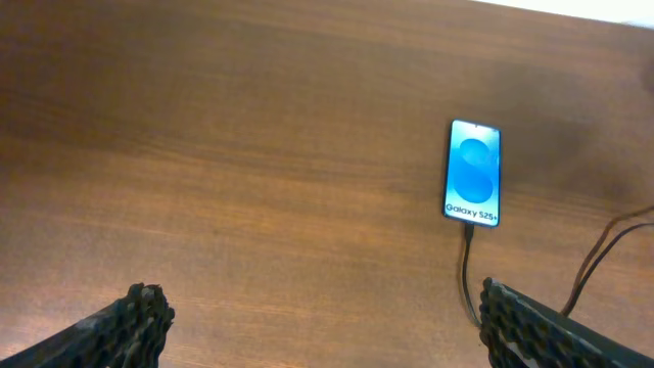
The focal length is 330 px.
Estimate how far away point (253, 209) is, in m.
0.423
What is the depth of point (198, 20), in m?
0.539
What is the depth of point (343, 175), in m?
0.452
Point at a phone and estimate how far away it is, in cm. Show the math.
Position in the image: (471, 197)
Opposite edges: (447, 171), (500, 174)
Size in the image = sqrt((500 - 447)^2 + (174 - 171)^2) = 53 px
Real size: about 7.6 cm
Distance from the camera = focal length * real size / size in the image = 330 * 7.6 / 53 = 47.3 cm
